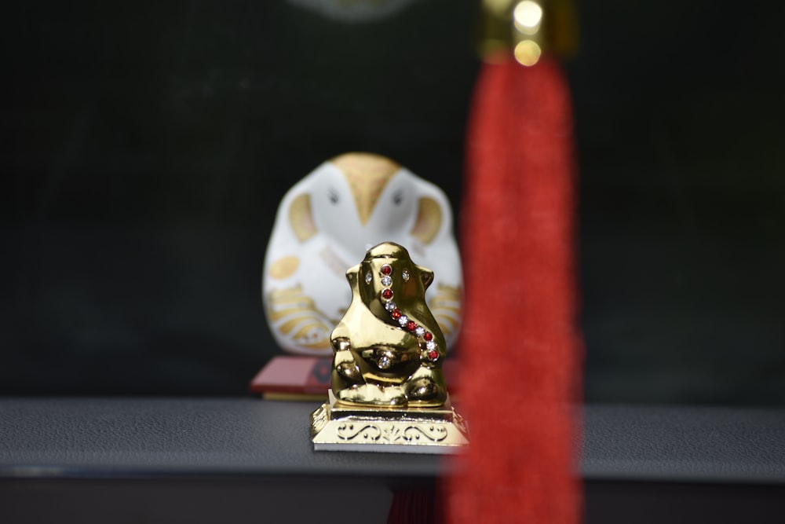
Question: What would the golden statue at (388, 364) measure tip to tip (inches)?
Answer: approximately 2.5 inches

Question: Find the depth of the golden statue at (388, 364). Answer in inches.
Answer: approximately 17.3 inches

